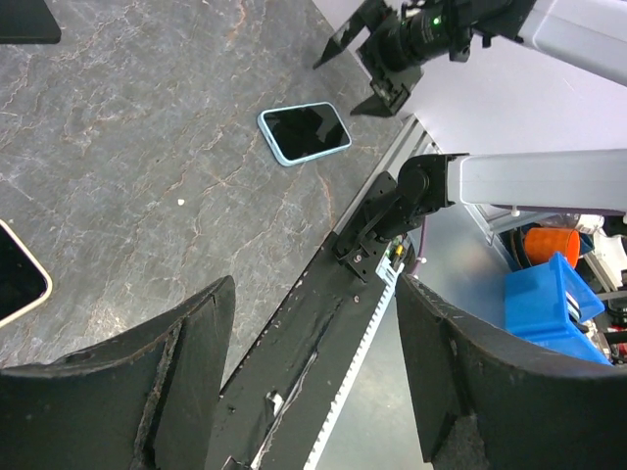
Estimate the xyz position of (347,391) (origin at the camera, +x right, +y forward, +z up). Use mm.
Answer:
(32, 439, -178)

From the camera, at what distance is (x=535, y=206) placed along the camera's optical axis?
39.2cm

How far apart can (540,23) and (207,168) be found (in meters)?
0.354

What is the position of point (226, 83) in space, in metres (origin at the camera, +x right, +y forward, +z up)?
(-0.114, 0.471, 0.188)

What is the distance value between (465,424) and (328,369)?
1.215 ft

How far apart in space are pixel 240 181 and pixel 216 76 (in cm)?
13.8

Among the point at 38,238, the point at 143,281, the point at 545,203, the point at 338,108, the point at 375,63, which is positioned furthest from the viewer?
the point at 338,108

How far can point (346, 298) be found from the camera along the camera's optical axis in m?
0.484

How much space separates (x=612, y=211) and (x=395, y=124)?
41.9 centimetres

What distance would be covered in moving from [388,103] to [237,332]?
36.4 centimetres

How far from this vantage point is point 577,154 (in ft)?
1.199

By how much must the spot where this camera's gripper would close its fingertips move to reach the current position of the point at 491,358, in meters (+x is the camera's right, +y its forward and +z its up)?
(0.033, -0.079, -0.004)

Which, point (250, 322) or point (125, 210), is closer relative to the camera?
point (125, 210)

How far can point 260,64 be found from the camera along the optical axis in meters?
0.521

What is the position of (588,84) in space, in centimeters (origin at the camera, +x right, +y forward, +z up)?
(42.8, 60.4, 24.1)

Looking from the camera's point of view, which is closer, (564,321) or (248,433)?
(248,433)

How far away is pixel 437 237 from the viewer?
668mm

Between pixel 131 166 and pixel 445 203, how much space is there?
339 millimetres

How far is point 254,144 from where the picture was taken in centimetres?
46.8

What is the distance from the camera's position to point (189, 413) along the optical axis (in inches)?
3.85

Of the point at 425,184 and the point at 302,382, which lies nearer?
the point at 302,382

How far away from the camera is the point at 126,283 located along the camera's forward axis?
32.6 cm

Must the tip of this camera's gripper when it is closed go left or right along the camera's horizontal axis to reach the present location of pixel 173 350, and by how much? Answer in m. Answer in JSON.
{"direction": "left", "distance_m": 0.032}

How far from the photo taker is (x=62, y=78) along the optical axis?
344 mm

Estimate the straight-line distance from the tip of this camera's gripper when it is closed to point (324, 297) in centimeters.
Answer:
31.8

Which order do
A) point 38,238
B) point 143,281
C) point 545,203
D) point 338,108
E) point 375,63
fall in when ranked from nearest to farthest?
1. point 38,238
2. point 143,281
3. point 545,203
4. point 375,63
5. point 338,108

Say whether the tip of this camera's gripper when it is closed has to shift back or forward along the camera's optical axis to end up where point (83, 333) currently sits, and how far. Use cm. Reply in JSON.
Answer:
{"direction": "forward", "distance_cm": 14.6}
